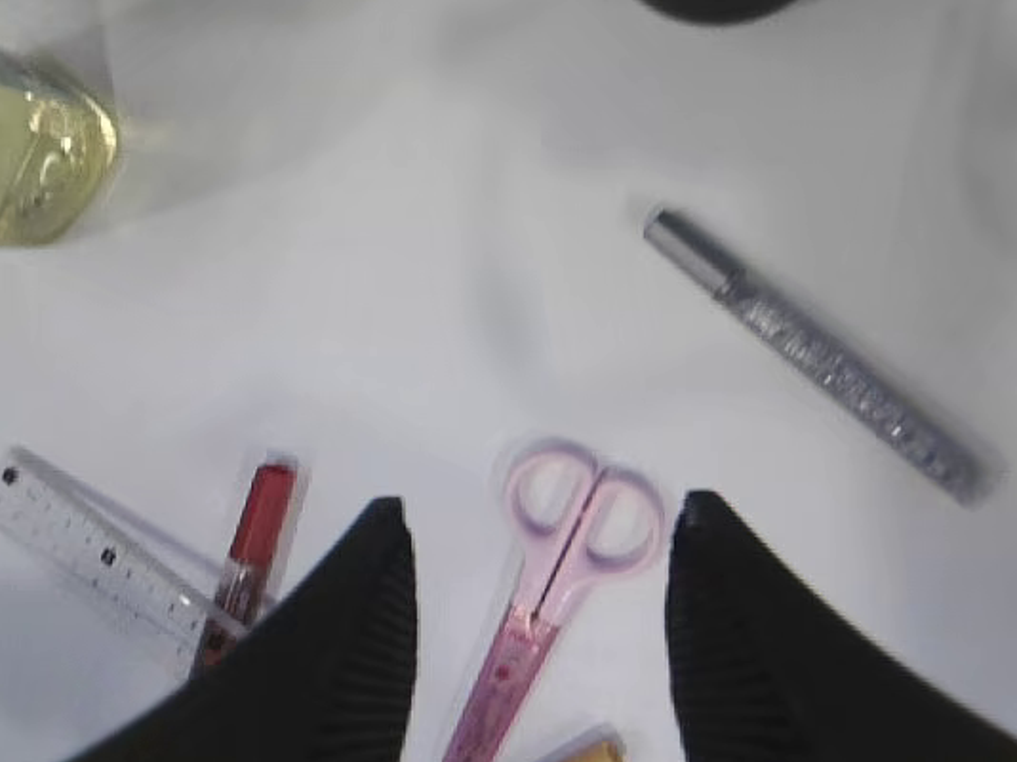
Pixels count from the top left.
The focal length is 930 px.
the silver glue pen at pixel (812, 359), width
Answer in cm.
1.6 cm
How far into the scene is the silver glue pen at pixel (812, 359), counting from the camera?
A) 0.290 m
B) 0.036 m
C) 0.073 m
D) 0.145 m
A)
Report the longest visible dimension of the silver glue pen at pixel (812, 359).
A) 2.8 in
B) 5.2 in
B)
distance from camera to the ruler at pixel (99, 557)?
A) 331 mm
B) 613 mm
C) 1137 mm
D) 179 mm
A)
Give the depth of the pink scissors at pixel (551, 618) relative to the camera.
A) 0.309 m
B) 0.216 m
A)
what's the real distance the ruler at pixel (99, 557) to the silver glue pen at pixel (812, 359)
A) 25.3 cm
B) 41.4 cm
A)
